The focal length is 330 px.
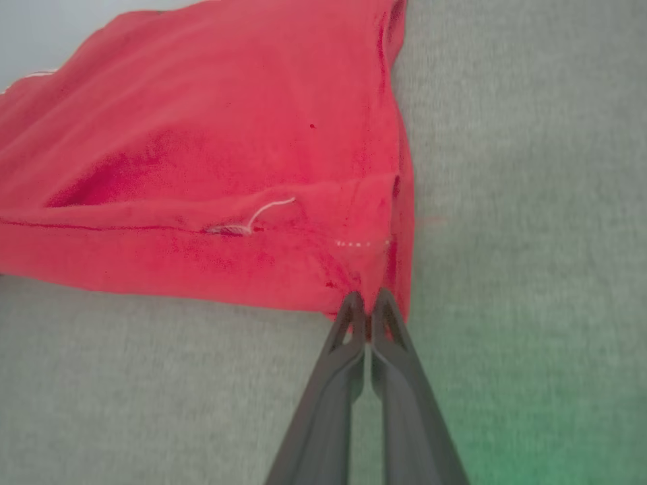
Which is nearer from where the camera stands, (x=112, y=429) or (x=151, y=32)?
(x=112, y=429)

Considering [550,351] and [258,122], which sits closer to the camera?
[550,351]

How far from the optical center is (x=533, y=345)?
10.3 centimetres

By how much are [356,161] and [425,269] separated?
0.053m

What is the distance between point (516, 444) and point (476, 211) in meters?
0.080

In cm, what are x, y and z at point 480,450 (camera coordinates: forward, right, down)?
(9.9, 4.9, 6.5)

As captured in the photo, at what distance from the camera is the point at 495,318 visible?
110 millimetres

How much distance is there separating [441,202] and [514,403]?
76 mm

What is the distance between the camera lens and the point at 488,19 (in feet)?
0.545

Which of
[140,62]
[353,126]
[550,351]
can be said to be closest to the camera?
[550,351]

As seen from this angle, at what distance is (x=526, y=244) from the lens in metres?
0.115

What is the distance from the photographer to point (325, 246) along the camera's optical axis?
12.6 cm

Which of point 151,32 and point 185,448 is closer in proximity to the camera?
point 185,448

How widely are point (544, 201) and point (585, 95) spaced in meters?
0.056

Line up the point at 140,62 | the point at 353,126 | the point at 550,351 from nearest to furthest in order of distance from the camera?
the point at 550,351 < the point at 353,126 < the point at 140,62

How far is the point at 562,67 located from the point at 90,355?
257 mm

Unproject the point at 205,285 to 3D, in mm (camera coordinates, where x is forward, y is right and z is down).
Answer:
(147, -49, 18)

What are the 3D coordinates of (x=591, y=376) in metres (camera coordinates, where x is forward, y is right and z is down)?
(0.094, 0.083, 0.042)

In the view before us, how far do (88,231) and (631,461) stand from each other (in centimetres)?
23.0

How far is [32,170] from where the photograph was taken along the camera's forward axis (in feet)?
0.715

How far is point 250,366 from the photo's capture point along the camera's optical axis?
5.36 inches

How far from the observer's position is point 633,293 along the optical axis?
0.320 feet

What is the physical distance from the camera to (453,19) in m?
0.174
